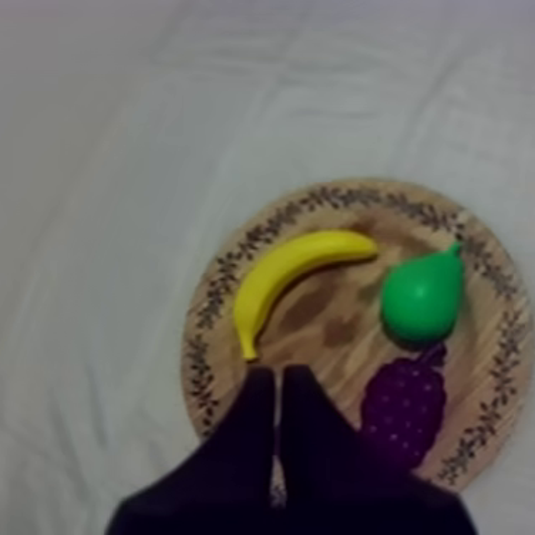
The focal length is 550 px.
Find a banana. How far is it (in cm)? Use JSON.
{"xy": [320, 248], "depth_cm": 49.8}
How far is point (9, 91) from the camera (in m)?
0.558
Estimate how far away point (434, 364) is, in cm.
44.3
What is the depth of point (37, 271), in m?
0.657
